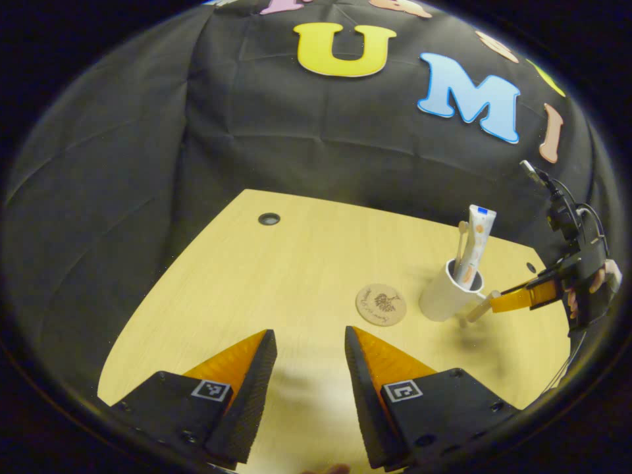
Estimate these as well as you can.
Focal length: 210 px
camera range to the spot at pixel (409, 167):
66 centimeters
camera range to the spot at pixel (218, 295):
31 centimeters
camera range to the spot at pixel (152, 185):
64 centimeters
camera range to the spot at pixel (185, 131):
71 centimeters
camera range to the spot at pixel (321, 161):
72 centimeters
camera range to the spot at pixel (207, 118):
67 centimeters
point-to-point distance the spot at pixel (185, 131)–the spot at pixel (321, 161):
67 centimeters
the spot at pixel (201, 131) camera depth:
71 centimeters
